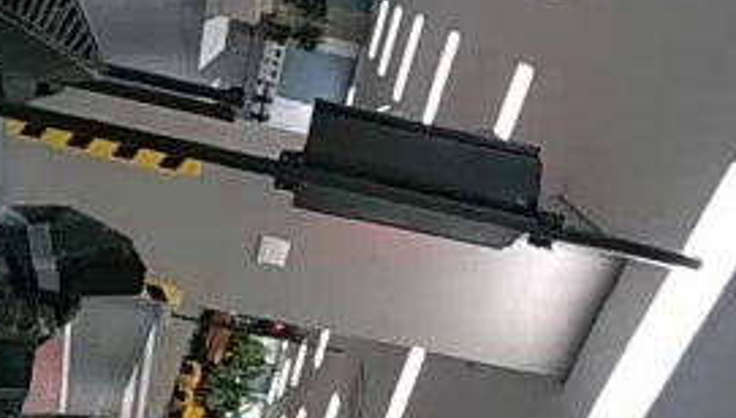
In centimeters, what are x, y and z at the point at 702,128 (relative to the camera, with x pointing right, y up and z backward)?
(127.5, 30.3, -238.3)

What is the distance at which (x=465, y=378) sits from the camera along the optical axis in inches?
155.63

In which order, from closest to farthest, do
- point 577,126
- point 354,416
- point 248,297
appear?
1. point 248,297
2. point 577,126
3. point 354,416

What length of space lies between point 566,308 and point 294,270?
1.224 meters

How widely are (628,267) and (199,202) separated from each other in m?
1.833

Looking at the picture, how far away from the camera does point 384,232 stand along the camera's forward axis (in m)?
2.479

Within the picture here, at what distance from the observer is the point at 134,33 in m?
3.571

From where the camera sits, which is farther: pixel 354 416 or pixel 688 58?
pixel 354 416

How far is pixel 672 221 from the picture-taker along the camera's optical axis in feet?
7.924

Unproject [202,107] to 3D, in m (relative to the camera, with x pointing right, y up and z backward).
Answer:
(-0.649, 0.396, -2.275)

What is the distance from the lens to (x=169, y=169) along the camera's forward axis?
229.3 cm

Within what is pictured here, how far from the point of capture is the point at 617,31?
10.335ft

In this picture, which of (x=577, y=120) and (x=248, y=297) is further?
(x=577, y=120)

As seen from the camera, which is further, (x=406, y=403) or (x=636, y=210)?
(x=406, y=403)

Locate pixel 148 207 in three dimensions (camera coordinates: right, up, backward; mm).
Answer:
(-901, 5, -2341)

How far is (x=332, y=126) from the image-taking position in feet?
5.557

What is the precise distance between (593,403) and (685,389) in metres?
0.531

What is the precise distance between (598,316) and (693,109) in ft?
3.100

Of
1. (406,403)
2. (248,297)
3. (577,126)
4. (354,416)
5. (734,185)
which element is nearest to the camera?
(734,185)

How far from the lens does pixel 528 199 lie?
5.783ft

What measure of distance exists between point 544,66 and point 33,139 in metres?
3.023

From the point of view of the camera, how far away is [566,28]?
375.1 cm

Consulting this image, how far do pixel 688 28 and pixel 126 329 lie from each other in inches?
204.15
